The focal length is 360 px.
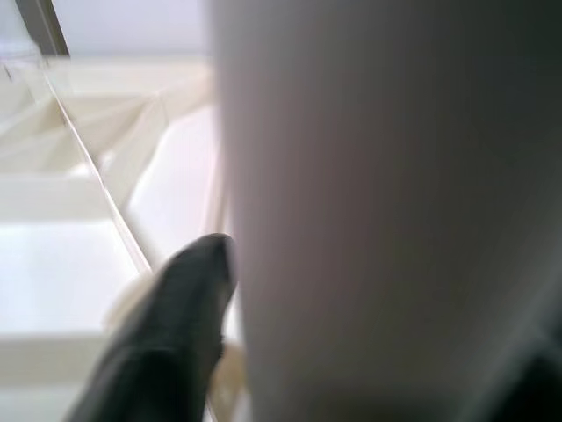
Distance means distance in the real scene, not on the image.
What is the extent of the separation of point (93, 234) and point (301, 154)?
172mm

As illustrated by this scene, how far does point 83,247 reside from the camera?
0.179 metres

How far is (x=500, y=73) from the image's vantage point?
1.56 inches

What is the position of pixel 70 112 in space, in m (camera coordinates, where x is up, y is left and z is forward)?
(0.080, 0.182, 0.308)

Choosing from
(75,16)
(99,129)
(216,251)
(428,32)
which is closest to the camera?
(428,32)

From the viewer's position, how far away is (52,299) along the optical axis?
151 mm

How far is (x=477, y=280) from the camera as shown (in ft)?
0.187

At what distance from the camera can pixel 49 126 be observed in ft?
0.947

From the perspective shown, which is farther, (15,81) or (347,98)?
(15,81)

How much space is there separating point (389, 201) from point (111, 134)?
0.279 metres

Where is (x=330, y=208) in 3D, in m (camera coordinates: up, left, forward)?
(0.000, -0.007, 0.054)

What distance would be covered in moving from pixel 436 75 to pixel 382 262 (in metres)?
0.029

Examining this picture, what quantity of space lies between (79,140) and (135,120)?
4.7 centimetres

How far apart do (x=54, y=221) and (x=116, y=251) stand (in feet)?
0.166

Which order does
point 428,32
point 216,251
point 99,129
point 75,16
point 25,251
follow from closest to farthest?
point 428,32 < point 216,251 < point 25,251 < point 99,129 < point 75,16

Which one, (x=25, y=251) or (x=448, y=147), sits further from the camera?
(x=25, y=251)

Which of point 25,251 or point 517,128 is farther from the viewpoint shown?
point 25,251

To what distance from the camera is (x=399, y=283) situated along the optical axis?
0.059 metres

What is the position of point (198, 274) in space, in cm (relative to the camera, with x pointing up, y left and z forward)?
(-1.4, 1.7, 7.3)

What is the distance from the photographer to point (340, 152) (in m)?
0.049

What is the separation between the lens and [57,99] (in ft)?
1.089

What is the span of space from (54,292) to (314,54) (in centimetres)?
16.0

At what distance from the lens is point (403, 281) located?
0.059 m
